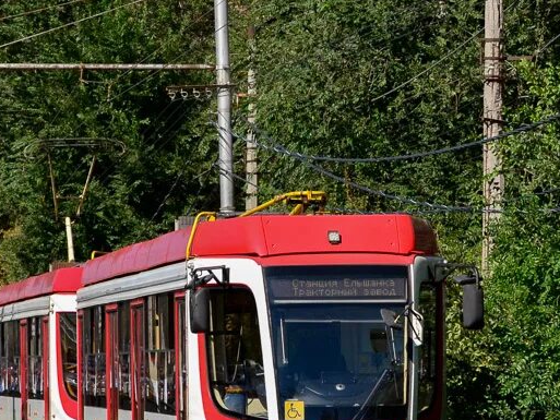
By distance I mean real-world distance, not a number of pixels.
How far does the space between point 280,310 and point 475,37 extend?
13.6 m

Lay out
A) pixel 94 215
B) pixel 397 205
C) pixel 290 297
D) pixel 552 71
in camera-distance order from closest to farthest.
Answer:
pixel 290 297 → pixel 552 71 → pixel 397 205 → pixel 94 215

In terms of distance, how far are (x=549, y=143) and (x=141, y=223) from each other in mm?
19557

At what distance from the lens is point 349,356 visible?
53.5 ft

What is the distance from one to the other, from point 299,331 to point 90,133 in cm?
2286

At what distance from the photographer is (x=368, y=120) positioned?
30628 mm

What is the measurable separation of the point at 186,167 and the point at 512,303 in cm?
2081

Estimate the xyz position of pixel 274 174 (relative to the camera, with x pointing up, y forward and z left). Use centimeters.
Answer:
(67, 3264, 10)

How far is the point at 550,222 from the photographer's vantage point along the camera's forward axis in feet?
59.3

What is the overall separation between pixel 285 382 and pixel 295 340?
403 mm

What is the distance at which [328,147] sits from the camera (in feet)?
101

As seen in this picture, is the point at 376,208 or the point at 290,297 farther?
the point at 376,208

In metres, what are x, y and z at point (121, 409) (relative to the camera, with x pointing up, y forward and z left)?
(-2.35, 20.46, 1.86)

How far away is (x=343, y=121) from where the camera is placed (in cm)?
3058

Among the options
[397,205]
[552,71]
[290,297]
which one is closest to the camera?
[290,297]

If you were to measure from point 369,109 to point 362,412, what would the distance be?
15.2 m

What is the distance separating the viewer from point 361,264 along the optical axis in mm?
16433

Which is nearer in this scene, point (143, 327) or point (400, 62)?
point (143, 327)

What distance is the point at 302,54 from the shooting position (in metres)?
31.3

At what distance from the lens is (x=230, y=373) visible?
54.2 feet

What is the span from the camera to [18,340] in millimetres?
28735

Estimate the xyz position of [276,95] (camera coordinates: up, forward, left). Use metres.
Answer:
(2.03, 30.94, 0.06)

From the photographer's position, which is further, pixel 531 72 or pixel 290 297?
pixel 531 72
